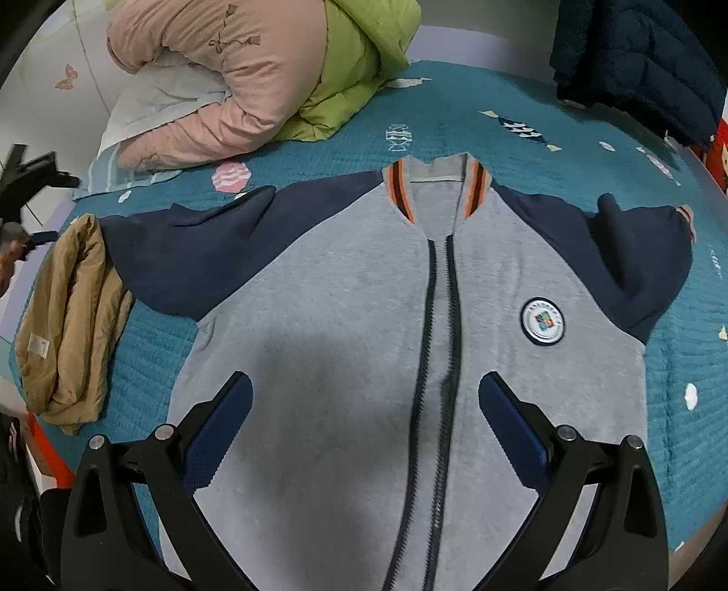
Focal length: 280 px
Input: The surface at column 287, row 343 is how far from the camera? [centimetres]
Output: 20.4 centimetres
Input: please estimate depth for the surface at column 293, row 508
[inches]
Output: 5.6 inches
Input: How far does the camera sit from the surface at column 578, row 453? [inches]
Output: 2.1 inches
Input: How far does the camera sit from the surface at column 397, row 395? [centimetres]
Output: 17.8 centimetres
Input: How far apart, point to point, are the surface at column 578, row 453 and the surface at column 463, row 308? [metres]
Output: 0.159 metres
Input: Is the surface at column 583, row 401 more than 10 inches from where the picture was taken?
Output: no
